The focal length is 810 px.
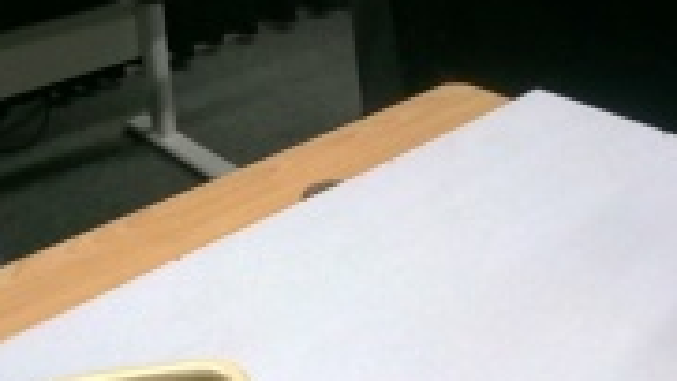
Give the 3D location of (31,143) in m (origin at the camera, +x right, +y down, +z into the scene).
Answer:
(-0.828, -0.126, 2.152)

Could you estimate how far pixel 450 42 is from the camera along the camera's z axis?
5.559ft

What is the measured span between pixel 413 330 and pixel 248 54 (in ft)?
7.57

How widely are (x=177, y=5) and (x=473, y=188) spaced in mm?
2066

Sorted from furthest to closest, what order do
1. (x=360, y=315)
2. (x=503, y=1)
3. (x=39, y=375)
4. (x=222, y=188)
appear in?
(x=503, y=1) > (x=222, y=188) > (x=360, y=315) > (x=39, y=375)

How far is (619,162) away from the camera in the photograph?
2.096 ft

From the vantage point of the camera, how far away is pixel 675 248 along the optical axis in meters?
0.54

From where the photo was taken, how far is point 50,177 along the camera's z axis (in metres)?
1.98

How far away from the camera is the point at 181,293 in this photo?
1.638 ft

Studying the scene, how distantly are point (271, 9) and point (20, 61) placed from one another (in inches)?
46.43

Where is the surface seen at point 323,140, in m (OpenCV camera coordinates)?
(-0.014, -0.045, 0.718)

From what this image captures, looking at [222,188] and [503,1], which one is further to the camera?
[503,1]

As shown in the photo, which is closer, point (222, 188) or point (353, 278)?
point (353, 278)

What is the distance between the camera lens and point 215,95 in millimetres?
2388

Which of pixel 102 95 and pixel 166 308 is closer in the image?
pixel 166 308

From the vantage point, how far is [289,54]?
2.67 metres

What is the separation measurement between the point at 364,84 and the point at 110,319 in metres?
1.37

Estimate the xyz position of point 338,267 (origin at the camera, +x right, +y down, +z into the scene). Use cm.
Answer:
(0.0, 4.8, 52.1)

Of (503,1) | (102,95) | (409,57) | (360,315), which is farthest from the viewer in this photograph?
(102,95)

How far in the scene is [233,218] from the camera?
1.986 feet

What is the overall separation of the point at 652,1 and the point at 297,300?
1.00m

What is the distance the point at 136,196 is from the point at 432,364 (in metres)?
1.55

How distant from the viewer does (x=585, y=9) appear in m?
1.40
